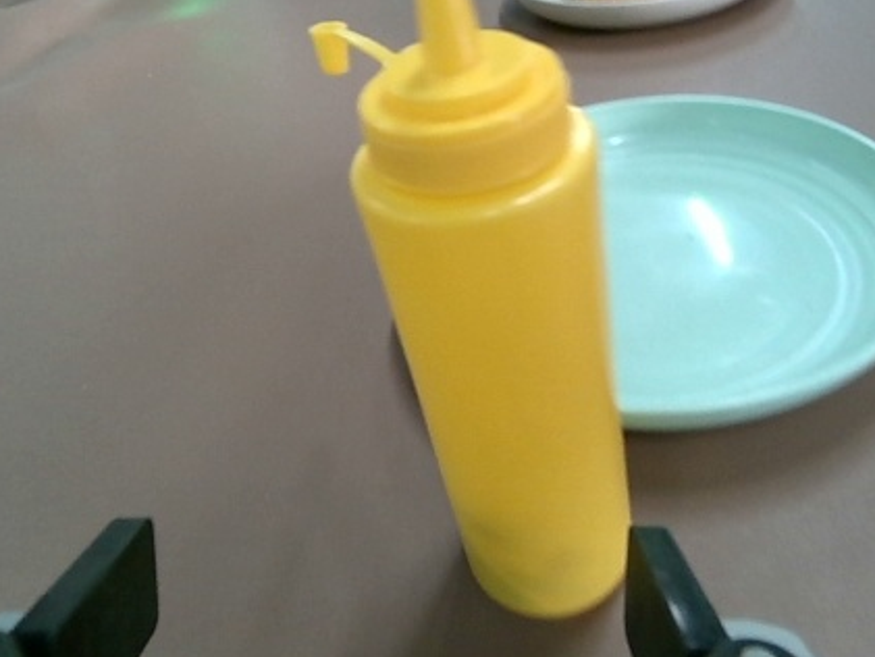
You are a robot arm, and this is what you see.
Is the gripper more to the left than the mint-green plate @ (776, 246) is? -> Yes
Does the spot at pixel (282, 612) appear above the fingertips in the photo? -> No
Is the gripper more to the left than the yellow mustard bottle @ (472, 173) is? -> Yes
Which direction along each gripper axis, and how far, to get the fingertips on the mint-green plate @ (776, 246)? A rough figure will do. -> 0.14 m right; 0.04 m up; 0.15 m forward
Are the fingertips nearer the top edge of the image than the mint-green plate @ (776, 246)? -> No
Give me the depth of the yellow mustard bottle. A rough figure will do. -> 0.13 m
